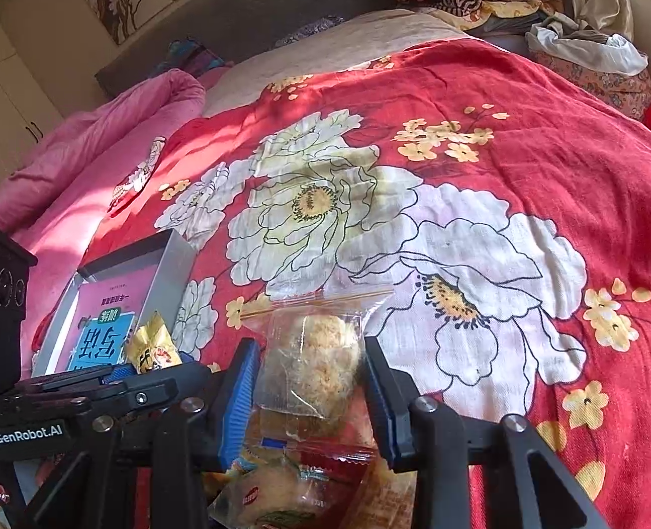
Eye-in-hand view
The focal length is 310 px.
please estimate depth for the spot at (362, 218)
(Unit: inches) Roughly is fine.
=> 8 in.
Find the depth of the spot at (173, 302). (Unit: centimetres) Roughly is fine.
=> 25 cm.
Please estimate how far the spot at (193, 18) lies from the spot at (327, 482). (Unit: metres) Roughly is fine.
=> 2.23 m.
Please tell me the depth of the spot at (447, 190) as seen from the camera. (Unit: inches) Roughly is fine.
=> 7 in.
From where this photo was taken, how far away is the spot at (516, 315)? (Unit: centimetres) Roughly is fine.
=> 13 cm.
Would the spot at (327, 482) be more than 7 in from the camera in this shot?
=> No.
